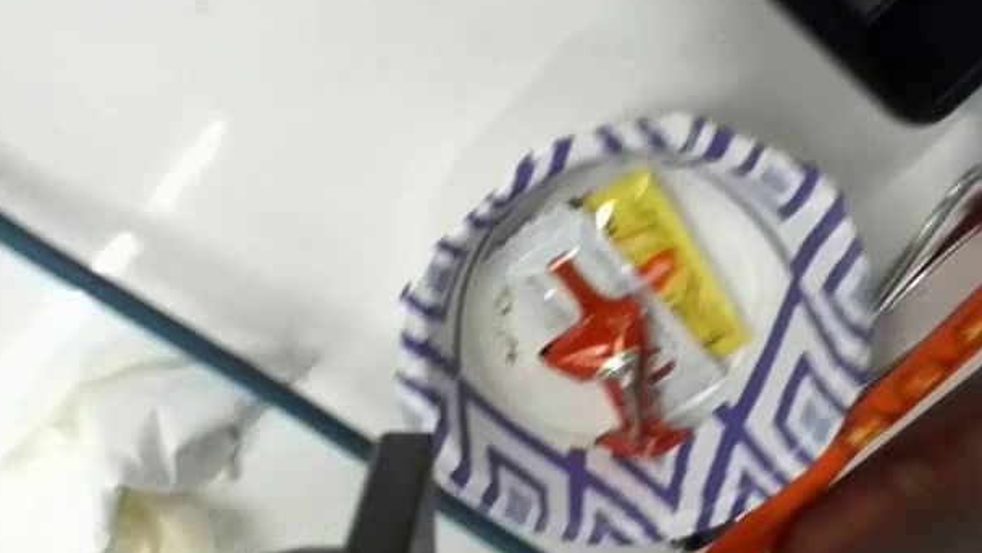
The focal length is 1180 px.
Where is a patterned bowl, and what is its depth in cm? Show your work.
Pixel: (564, 493)
Edge pixels: (403, 336), (871, 322)
Span in pixels = √((871 − 403)² + (336 − 322)²) = 468 px
Physical span ≈ 14.9 cm
Distance from the camera = focal length × physical span / span in pixels = 1180 × 14.9 / 468 = 37.6 cm
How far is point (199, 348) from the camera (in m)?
0.370
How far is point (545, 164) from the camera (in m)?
0.333
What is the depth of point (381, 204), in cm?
37.4
